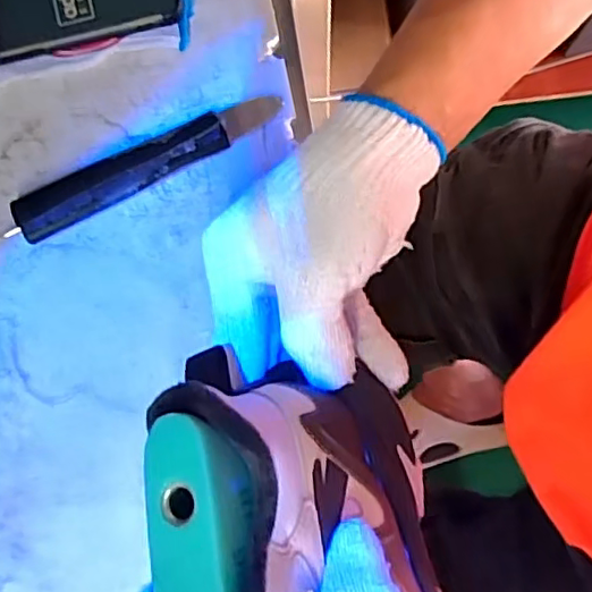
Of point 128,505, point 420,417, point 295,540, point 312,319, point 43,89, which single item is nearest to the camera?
point 295,540

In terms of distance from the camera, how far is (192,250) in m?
0.393

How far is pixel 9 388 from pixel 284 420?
0.604 ft

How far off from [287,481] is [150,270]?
0.579 feet

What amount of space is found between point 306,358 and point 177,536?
3.70 inches

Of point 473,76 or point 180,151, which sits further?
point 180,151

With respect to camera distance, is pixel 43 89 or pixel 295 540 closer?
pixel 295 540

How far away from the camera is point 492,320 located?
54.6 centimetres

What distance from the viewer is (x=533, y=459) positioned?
0.467 m

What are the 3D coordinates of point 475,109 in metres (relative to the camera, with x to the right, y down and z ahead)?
(0.093, -0.096, 0.329)

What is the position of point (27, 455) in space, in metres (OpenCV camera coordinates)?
(-0.144, 0.085, 0.373)

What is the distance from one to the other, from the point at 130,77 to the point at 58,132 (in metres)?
0.056

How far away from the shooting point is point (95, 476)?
37.2 cm

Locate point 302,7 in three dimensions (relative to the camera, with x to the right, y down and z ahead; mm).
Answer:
(6, -288, 638)

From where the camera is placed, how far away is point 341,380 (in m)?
0.319

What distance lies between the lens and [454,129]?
325 mm

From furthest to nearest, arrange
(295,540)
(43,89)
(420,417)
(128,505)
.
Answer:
(420,417), (43,89), (128,505), (295,540)

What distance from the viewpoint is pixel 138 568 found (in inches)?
14.41

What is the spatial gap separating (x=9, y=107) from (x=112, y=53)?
0.071 meters

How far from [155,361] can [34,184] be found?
13.2 centimetres

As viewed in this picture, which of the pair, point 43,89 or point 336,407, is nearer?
point 336,407

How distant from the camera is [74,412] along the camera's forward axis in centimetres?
37.8

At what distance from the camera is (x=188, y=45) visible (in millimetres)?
408
